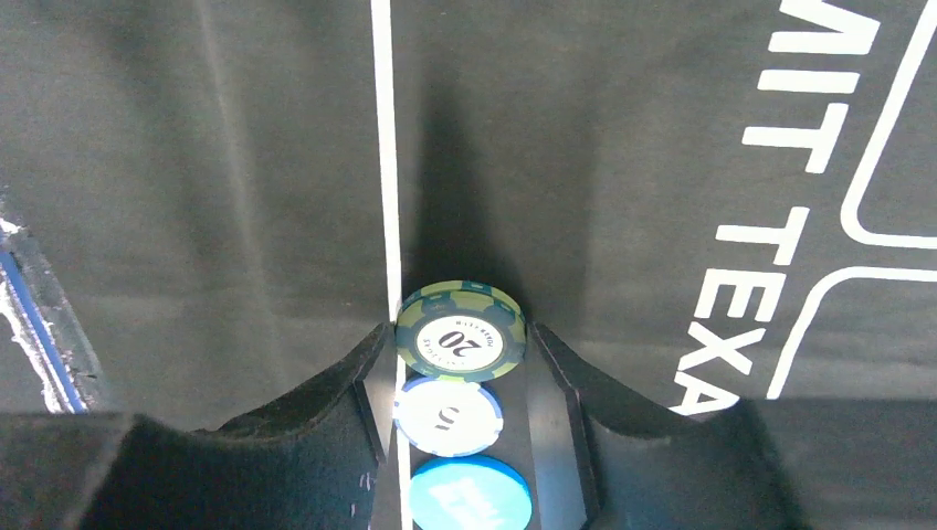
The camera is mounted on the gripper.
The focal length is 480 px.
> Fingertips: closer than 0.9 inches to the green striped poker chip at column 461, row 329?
Yes
